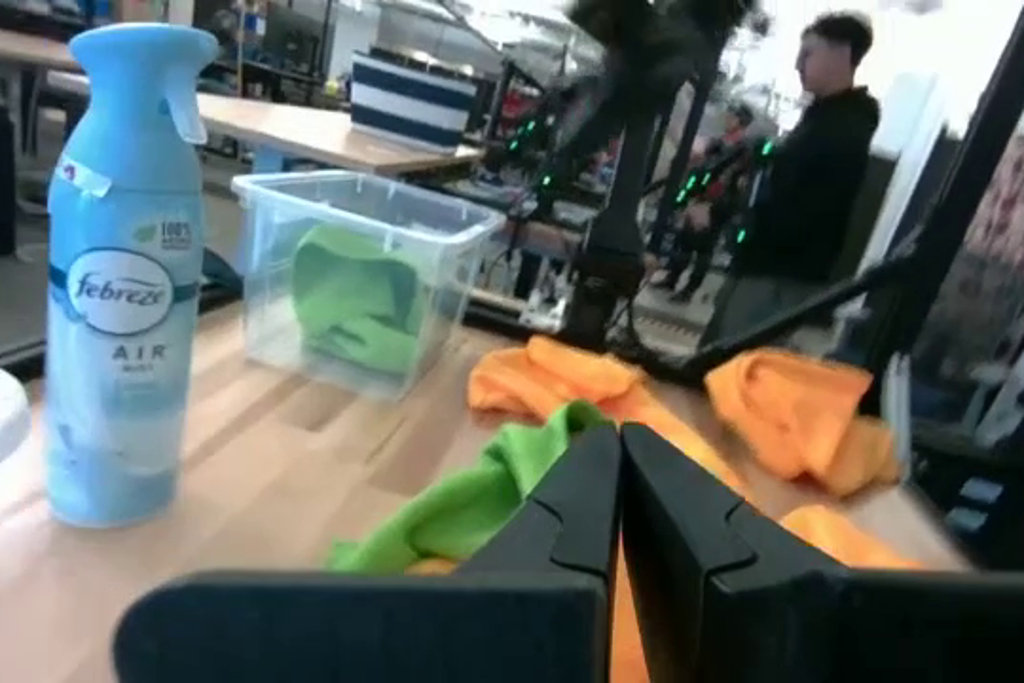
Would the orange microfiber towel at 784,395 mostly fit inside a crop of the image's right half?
Yes
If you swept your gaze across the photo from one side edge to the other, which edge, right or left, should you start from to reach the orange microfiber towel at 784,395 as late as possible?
Left
